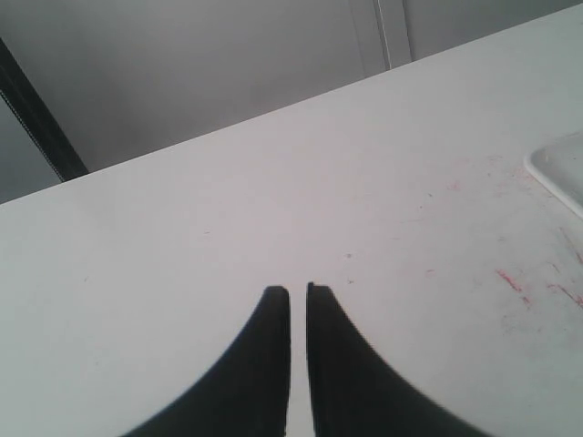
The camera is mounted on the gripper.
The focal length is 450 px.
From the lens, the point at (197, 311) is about 390 mm away.
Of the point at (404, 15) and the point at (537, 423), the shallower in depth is the point at (537, 423).
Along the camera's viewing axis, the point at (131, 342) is 387 mm out.
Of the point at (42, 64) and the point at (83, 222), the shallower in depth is the point at (83, 222).
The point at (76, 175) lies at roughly 906 mm from the camera.
